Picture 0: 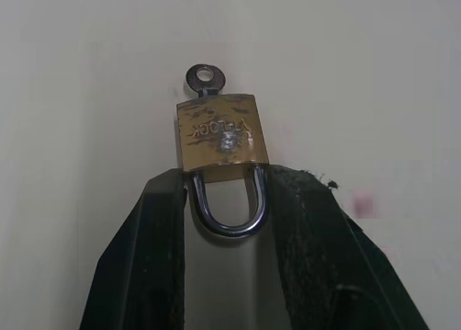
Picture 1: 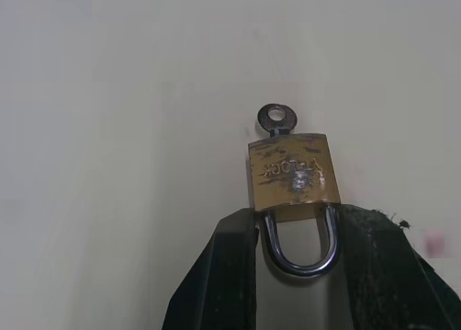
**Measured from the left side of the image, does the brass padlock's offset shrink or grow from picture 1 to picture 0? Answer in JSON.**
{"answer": "shrink"}

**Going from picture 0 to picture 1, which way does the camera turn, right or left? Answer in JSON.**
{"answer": "left"}

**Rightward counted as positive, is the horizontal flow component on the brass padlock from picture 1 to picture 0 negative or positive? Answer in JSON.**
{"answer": "negative"}

